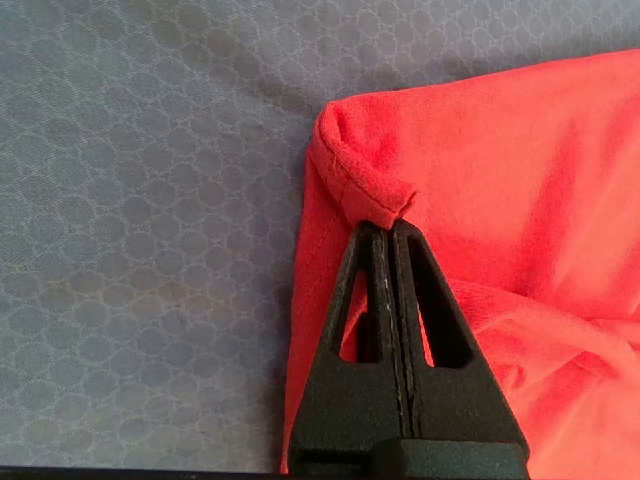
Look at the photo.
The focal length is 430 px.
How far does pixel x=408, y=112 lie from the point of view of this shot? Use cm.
13.3 cm, roughly.
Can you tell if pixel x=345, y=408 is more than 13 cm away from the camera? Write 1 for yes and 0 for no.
0
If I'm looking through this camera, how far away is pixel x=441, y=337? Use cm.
That's 9.5 cm.
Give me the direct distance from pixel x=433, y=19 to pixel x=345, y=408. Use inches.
My estimate is 4.9 in.
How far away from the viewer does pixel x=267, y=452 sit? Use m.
Somewhere near 0.141 m.
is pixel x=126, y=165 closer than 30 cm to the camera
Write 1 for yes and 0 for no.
1
